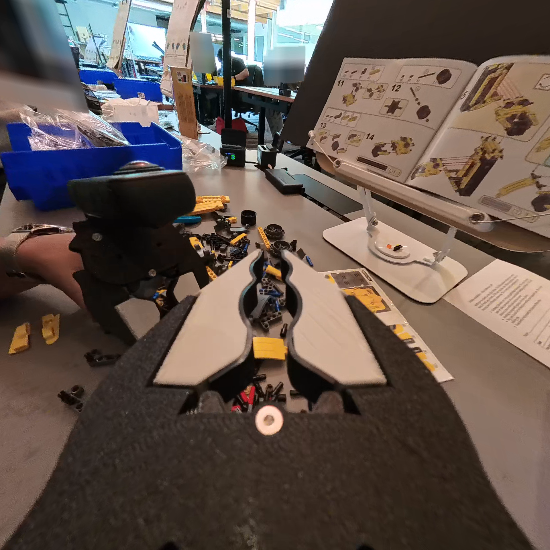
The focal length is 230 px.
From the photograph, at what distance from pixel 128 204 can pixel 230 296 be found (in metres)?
0.07

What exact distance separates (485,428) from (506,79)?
33.2 cm

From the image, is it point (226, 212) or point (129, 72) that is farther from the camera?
point (129, 72)

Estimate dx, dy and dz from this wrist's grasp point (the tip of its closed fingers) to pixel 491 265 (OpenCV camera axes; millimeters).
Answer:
(404, -3, 278)

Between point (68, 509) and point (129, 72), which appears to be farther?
point (129, 72)

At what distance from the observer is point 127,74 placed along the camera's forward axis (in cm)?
461.2

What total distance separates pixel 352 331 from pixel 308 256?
1.074 feet

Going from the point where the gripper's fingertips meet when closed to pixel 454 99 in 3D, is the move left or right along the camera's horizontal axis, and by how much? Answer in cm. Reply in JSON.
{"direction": "right", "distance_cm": 19.8}

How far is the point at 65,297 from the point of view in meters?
0.29

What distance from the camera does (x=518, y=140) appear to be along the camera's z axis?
0.22 meters

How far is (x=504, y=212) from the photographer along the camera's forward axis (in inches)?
9.01

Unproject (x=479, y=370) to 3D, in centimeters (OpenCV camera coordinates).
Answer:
(23.5, 11.0, 26.5)

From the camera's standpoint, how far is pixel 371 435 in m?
0.05

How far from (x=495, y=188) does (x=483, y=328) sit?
7.49 inches

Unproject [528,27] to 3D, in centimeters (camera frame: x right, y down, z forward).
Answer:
(23.5, -23.0, 21.4)

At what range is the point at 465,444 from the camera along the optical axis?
52 millimetres

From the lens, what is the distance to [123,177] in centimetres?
10.9

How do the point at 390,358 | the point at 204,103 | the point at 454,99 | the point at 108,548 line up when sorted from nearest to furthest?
the point at 108,548, the point at 390,358, the point at 454,99, the point at 204,103

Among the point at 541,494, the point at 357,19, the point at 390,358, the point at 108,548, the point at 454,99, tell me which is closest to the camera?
the point at 108,548

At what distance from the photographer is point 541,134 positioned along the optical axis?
208 millimetres

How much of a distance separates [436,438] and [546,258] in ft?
9.35

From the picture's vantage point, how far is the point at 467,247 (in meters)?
0.48

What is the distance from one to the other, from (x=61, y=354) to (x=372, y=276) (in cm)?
41.1

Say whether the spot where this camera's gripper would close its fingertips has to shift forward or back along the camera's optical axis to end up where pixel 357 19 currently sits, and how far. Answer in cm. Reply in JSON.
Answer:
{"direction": "forward", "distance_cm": 17.8}

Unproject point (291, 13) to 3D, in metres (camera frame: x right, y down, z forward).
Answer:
(0.355, -5.636, 4.976)

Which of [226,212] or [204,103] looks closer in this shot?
[226,212]

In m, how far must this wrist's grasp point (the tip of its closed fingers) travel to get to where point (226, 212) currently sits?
0.37
